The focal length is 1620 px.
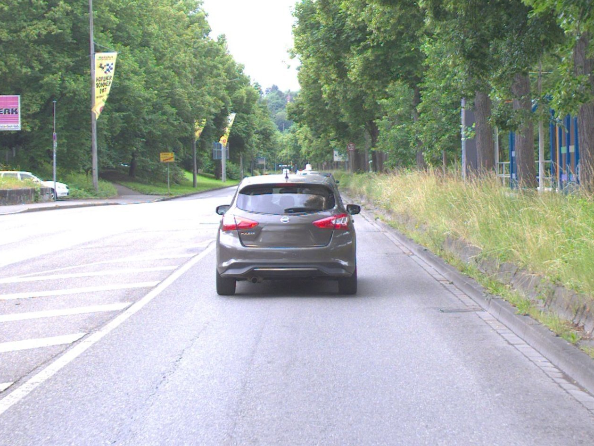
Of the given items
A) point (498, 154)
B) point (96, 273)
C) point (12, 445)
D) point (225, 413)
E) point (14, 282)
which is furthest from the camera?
point (498, 154)

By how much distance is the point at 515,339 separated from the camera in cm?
1506

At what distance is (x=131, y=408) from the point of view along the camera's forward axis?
10601 mm

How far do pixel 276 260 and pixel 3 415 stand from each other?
358 inches

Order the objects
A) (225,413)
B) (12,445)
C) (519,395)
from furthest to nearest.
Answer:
(519,395)
(225,413)
(12,445)

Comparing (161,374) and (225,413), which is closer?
(225,413)

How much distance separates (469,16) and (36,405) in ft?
82.3

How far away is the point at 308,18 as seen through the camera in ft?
192

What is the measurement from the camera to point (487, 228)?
82.4 ft

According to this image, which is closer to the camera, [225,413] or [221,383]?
[225,413]

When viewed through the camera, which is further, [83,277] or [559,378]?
[83,277]

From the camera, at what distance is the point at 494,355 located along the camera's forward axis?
1374 cm

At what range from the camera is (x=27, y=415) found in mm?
10255

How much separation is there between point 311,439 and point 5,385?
2.99 meters

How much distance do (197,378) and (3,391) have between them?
158 cm

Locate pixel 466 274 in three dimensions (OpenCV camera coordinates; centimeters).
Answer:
(235, 72, 2244)

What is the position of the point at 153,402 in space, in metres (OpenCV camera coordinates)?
(-0.96, 1.19, 10.87)

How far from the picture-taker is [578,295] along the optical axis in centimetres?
1540

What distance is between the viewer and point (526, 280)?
1926 cm

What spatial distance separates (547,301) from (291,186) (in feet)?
14.9

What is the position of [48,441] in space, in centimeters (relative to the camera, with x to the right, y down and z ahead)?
(-141, 123, 919)

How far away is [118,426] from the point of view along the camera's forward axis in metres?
9.85

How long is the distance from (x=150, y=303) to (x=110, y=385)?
752 centimetres
